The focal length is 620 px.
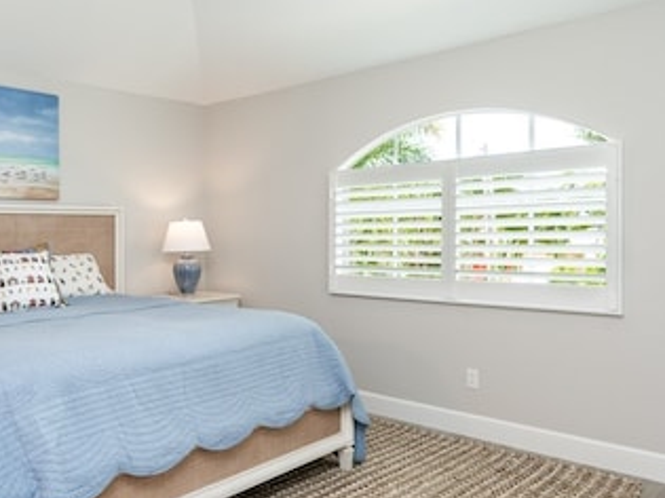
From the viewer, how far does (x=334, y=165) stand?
15.2 feet

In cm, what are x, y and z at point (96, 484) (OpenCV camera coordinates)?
(-80, 80, 199)

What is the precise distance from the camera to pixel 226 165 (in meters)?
5.24

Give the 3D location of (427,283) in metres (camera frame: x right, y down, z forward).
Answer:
(0.57, 0.23, 4.26)

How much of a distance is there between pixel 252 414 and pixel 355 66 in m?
2.72

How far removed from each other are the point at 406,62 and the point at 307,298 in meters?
1.81

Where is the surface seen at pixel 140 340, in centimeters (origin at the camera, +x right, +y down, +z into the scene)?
(-80, 38, 246)

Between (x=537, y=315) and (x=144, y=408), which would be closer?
(x=144, y=408)

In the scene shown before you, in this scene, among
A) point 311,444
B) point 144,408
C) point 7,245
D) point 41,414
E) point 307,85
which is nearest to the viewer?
point 41,414

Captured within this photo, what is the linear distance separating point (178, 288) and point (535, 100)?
9.43ft

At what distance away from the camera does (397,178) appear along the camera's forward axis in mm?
4370

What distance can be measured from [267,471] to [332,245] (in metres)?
2.09

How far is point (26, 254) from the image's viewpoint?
3525mm

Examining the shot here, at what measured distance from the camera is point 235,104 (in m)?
5.19

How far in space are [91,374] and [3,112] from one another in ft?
8.46

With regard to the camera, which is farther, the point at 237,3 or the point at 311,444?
the point at 237,3

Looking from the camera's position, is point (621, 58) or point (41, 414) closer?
point (41, 414)

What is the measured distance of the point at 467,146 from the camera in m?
4.14

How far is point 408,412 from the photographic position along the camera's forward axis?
4.31 metres

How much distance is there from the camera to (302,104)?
4.79 m

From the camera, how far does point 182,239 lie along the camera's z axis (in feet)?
15.6

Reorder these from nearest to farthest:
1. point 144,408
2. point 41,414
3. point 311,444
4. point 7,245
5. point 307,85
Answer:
point 41,414
point 144,408
point 311,444
point 7,245
point 307,85

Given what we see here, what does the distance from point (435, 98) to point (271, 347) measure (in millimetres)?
2141
